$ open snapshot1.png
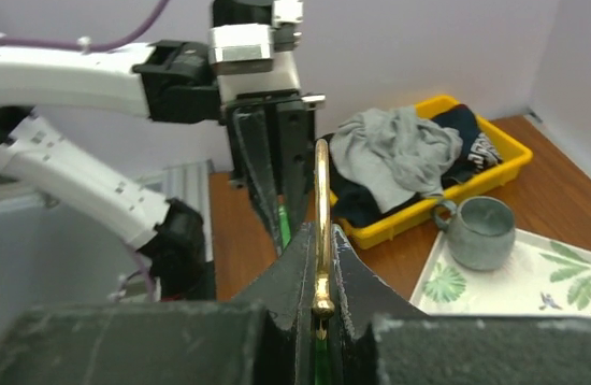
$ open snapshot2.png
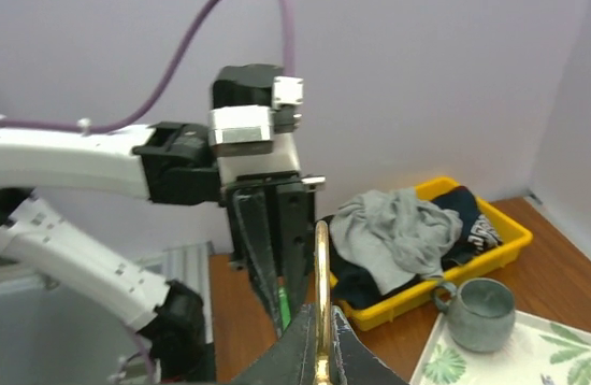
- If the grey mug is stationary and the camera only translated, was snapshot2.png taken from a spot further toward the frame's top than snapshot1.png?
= yes
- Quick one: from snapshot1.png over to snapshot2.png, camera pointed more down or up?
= up
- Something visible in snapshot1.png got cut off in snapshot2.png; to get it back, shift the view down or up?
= down
